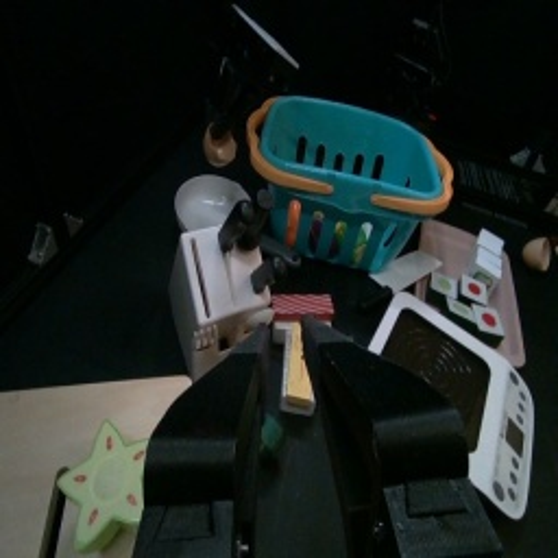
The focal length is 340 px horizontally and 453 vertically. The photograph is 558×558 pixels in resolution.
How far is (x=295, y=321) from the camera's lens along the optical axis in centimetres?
43.8
